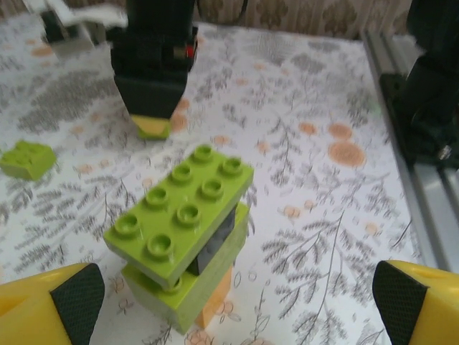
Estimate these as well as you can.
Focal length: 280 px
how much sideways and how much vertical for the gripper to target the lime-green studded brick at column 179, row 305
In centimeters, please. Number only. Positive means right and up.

[-2.4, -2.8]

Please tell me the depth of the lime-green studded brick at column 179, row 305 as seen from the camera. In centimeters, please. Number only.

11.6

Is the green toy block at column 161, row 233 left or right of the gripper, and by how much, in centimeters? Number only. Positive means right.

-2.7

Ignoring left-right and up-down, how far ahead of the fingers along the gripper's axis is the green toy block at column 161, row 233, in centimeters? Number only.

1.0

